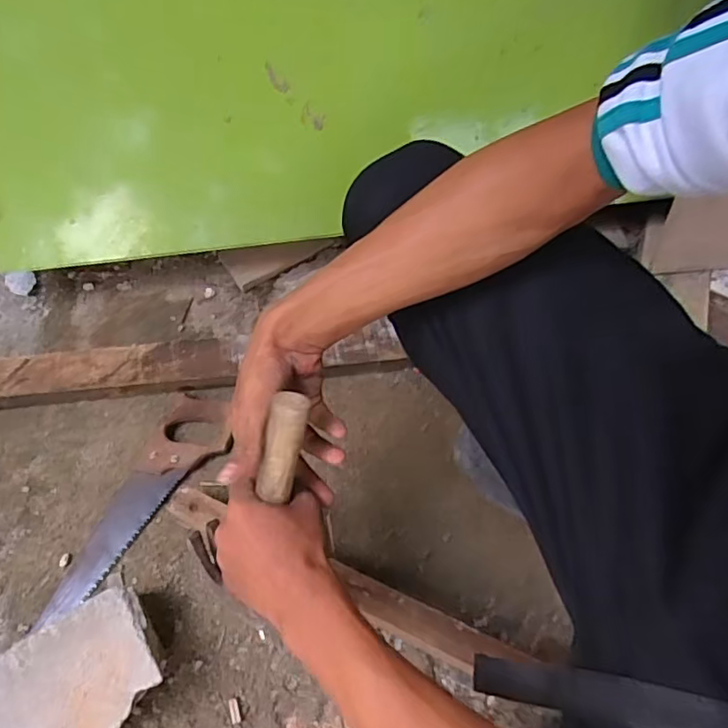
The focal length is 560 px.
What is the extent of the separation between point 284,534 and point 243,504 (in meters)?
0.039

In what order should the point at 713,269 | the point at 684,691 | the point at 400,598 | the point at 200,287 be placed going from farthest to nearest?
the point at 713,269
the point at 200,287
the point at 400,598
the point at 684,691

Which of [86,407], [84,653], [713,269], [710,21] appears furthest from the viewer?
[713,269]

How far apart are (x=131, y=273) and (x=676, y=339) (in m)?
0.712

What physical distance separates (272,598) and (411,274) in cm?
24.9

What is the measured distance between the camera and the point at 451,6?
0.744 metres

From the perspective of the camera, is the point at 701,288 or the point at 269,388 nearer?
the point at 269,388

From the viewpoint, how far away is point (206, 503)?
62.6 centimetres

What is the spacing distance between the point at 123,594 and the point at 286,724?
216 mm

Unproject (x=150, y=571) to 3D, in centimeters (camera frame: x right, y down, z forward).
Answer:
(-25.1, 24.0, 62.7)

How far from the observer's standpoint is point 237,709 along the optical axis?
0.579m

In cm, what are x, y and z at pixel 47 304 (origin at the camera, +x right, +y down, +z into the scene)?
(-49.0, -9.1, 79.6)

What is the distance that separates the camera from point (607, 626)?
14.57 inches

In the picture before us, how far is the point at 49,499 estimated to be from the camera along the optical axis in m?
0.657

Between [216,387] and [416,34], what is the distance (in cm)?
54.0

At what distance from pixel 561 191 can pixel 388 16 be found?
0.488 metres

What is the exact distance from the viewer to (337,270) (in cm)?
42.3

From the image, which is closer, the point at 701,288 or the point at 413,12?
the point at 413,12

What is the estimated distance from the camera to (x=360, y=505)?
686 mm

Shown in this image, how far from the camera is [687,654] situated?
33.9 cm

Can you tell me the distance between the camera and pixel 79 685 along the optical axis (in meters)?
0.506

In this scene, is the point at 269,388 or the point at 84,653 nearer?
the point at 269,388

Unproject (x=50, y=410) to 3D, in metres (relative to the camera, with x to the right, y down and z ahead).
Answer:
(-0.431, 0.064, 0.713)
